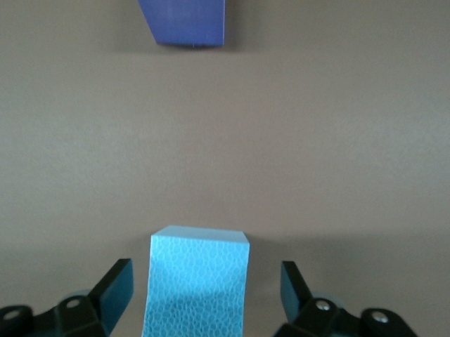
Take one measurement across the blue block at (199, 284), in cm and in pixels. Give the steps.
True span ≈ 5.5 cm
Opposite edges: (149, 280), (244, 288)
Span in the image = √((244 − 149)² + (288 − 280)²) = 95 px
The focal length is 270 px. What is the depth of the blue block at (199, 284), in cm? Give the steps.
Depth = focal length × true span / span in the image = 270 × 5.5 / 95 = 15.6 cm
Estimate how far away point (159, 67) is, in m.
0.230
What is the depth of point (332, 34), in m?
0.239
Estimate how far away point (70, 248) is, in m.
0.213
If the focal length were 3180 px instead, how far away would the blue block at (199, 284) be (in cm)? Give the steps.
Depth = focal length × true span / span in the image = 3180 × 5.5 / 95 = 184.1 cm
